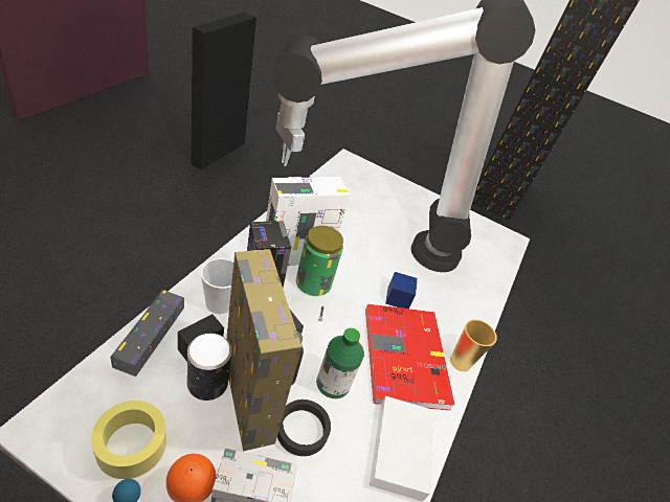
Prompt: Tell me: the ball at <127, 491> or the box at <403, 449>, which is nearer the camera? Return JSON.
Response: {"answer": "ball"}

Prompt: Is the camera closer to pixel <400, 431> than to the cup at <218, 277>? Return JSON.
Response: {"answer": true}

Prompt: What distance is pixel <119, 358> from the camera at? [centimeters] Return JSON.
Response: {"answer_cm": 86.4}

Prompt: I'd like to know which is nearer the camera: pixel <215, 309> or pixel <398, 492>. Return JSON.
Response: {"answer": "pixel <398, 492>"}

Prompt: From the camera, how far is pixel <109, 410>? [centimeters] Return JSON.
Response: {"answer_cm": 78.3}

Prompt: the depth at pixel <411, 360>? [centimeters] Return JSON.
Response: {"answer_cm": 101.4}

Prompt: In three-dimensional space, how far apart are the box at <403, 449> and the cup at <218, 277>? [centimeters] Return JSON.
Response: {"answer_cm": 50.3}

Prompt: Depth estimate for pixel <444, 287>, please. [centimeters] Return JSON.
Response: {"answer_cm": 122.8}

